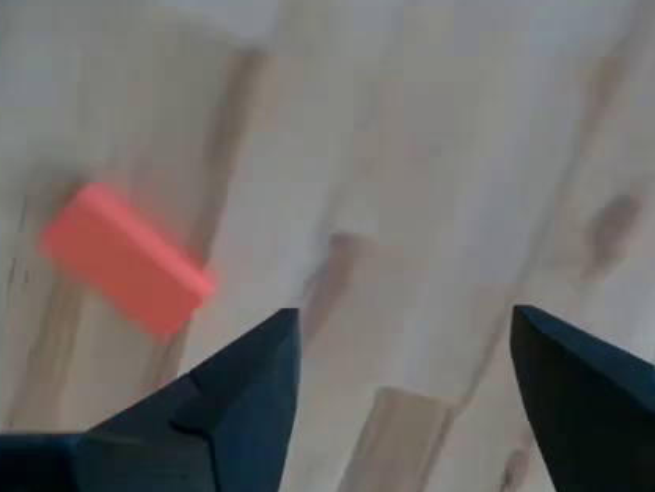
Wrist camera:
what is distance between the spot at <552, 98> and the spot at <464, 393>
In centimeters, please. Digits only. 13.6
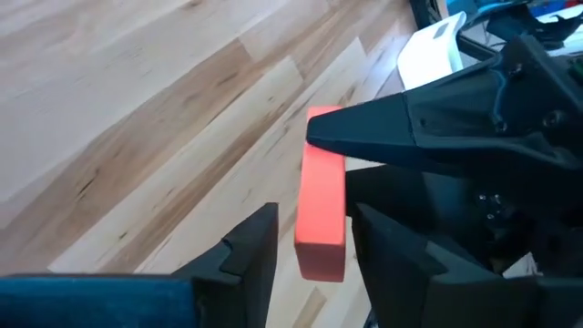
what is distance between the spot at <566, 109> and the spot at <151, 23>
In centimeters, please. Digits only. 25.4
